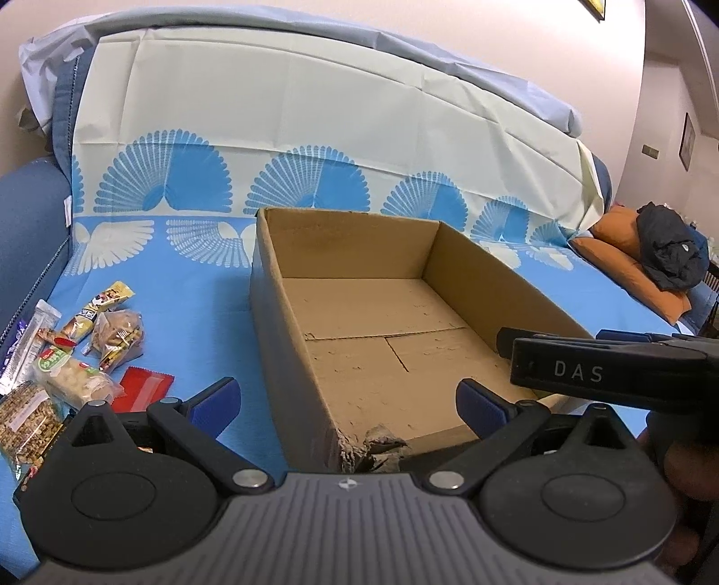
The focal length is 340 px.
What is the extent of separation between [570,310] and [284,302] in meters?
0.68

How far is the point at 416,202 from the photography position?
779 millimetres

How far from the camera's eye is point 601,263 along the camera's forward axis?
970mm

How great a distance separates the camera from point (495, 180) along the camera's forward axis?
851 millimetres

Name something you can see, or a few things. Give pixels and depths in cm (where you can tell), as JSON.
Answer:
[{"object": "dark garment", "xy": [670, 252]}, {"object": "open cardboard box", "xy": [270, 288]}, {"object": "nut bag", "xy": [119, 333], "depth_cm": 27.8}, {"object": "granola bar", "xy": [27, 414]}, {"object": "orange cushion", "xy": [635, 267], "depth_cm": 86.5}, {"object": "red packet", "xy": [142, 387], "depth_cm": 27.4}]

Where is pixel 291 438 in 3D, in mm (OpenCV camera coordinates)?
(-43, 101, 226)

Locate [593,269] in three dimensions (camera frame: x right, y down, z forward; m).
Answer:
(0.872, -0.109, 0.965)

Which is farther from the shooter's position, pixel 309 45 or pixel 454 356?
pixel 309 45

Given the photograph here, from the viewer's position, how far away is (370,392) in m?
0.33

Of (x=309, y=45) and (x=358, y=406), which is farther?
(x=309, y=45)

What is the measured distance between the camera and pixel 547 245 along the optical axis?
103.8cm

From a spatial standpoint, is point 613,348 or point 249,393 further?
point 249,393

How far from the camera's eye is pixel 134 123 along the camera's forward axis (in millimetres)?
456

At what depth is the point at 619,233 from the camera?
0.98 metres

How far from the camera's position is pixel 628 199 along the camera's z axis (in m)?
1.53

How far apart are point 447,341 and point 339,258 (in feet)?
0.62

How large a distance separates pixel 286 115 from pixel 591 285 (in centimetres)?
94.2

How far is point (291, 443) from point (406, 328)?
0.764ft
